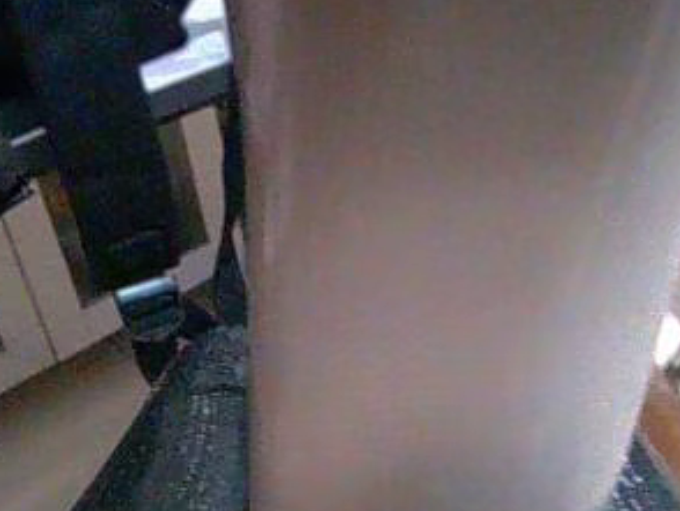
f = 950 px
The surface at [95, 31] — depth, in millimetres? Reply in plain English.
The depth of the surface at [95, 31] is 341 millimetres.
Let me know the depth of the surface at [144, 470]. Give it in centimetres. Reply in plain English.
The camera is separated from the surface at [144, 470] by 6.6 centimetres.
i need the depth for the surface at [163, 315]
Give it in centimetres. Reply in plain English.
Seen from the camera, the surface at [163, 315] lies at a depth of 41.9 centimetres.
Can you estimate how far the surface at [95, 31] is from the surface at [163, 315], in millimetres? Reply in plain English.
The surface at [95, 31] lies at a distance from the surface at [163, 315] of about 137 millimetres.
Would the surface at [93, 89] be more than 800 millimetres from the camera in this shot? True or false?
false
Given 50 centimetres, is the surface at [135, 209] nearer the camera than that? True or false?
true
